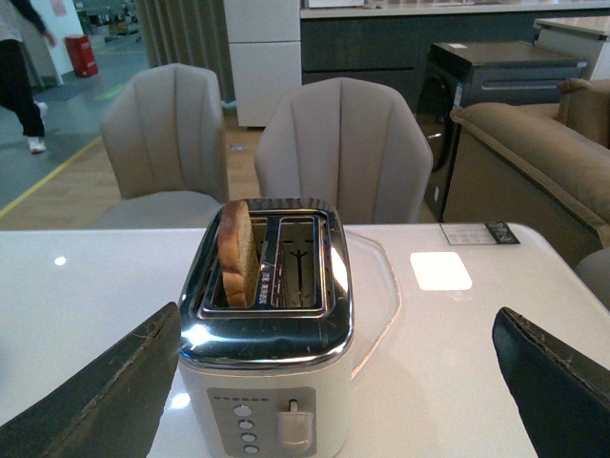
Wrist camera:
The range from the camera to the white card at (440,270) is 66.1 centimetres.
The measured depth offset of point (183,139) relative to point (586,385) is 136.0 centimetres.
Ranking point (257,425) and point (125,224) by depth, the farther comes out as point (125,224).
